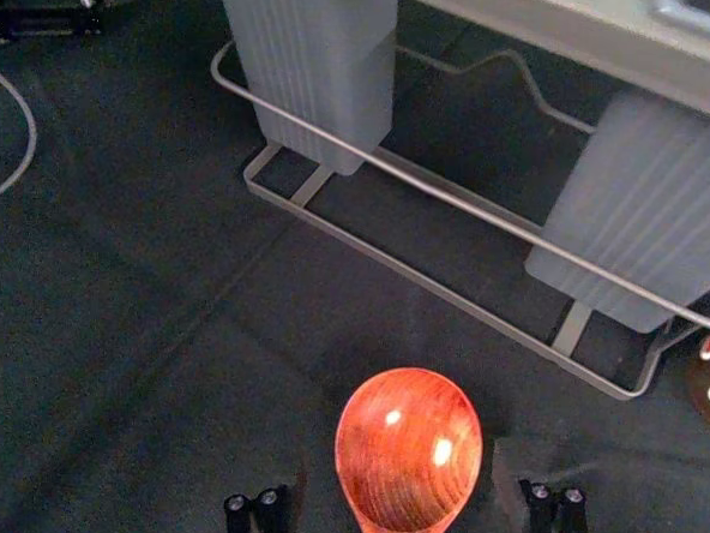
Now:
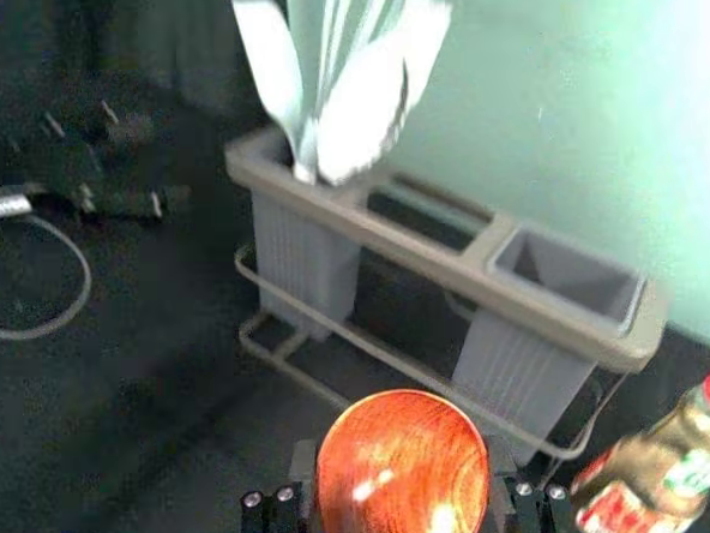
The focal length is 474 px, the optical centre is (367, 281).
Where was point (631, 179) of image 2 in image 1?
out of view
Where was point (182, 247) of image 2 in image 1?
[157, 66]
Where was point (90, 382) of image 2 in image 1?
[66, 253]
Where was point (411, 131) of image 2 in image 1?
out of view
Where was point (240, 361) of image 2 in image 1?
[248, 213]
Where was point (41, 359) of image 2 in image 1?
[1, 229]
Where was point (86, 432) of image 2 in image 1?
[71, 315]
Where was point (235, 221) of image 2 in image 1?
[222, 22]
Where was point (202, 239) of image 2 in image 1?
[180, 52]
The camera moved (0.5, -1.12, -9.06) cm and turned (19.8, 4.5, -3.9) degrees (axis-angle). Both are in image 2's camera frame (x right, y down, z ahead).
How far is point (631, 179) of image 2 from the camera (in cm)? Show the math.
Same point in image 1: out of view, so can't triangulate
Estimated depth ≈ 67.1 cm
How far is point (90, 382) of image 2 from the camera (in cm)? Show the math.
Same point in image 1: (66, 253)
Lens distortion: small
With the camera's turn undone = (66, 253) rotated by (-19.8, -4.5, 3.9) degrees = (-4, 400)
Shift in x = -4 − 90 = -94 px
Pixels from centre = -4 − 367 = -371 px
Depth = (focal length × move right − pixels from centre × move ahead) / shift = (474 × 0.5 − (-371) × (-9.06)) / (-94) = (237 − 3361.26) / (-94) = -3124.26 / (-94) = 33.2 cm
